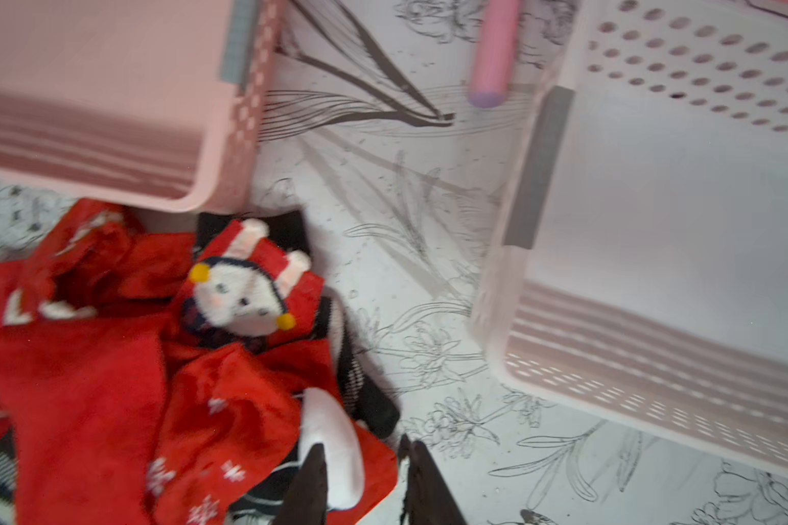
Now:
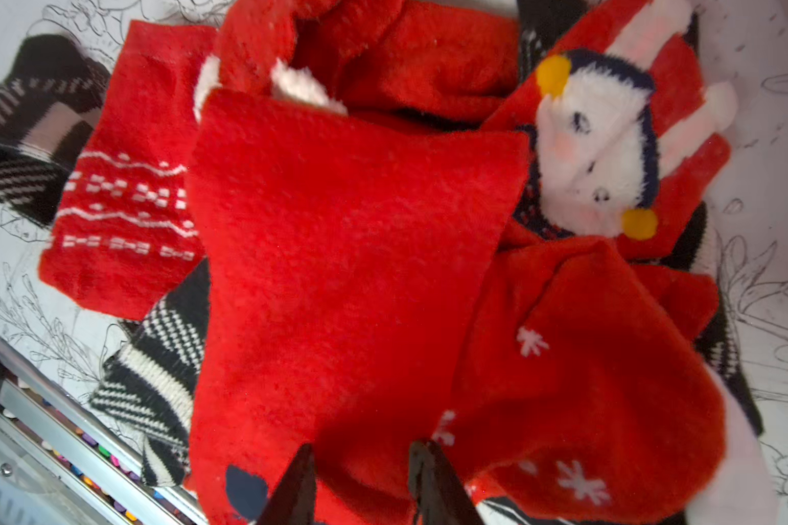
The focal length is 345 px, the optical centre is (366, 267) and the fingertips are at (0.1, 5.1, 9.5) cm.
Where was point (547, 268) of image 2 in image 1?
[209, 367]
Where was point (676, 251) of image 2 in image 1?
[316, 328]
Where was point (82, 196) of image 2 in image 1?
out of view
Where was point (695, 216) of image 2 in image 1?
[321, 308]
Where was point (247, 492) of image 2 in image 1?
out of view
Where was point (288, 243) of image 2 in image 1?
[51, 400]
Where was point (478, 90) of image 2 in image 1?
[178, 276]
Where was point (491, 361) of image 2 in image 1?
[183, 428]
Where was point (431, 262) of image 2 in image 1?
[126, 386]
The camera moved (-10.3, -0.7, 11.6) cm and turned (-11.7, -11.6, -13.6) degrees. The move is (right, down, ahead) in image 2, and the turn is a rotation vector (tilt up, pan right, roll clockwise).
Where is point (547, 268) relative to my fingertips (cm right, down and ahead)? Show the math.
Match in image 1: (209, 367)
Lens distortion: small
Without the rotation = (209, 367) rotated by (11.7, 11.6, 13.6) degrees = (281, 262)
Parallax in x = 281 - 547 = -266 px
Pixels from centre = 281 - 366 = -85 px
Depth = (focal length * move right - pixels from centre * move ahead) / parallax = (345 * (-10.3) - (-85) * 11.6) / (-266) = (-3553.5 - (-986)) / (-266) = -2567.5 / (-266) = 9.7 cm
Right of the camera = (x - centre x) * depth / focal length = (547 - 366) * 9.7 / 345 = 5.1 cm
Down from the camera = (y - centre y) * depth / focal length = (268 - 267) * 9.7 / 345 = 0.0 cm
From the fingertips = (right, down, depth) - fingertips = (5.1, 0.0, 9.7) - (0.1, 5.1, 9.5) = (5.0, -5.1, 0.2) cm
If I closed now, would that point be between the fingertips? no
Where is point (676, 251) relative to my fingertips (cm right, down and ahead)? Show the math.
Match in image 1: (316, 328)
Lens distortion: small
Without the rotation = (316, 328) rotated by (11.7, 11.6, 13.6) degrees = (382, 252)
Parallax in x = 382 - 676 = -294 px
Pixels from centre = 382 - 366 = 16 px
Depth = (focal length * move right - pixels from centre * move ahead) / parallax = (345 * (-10.3) - 16 * 11.6) / (-294) = (-3553.5 - 185.6) / (-294) = -3739.1 / (-294) = 12.7 cm
Right of the camera = (x - centre x) * depth / focal length = (676 - 366) * 12.7 / 345 = 11.4 cm
Down from the camera = (y - centre y) * depth / focal length = (251 - 267) * 12.7 / 345 = -0.6 cm
From the fingertips = (right, down, depth) - fingertips = (11.4, -0.6, 12.7) - (0.1, 5.1, 9.5) = (11.3, -5.7, 3.2) cm
If I closed now, would that point be between the fingertips? no
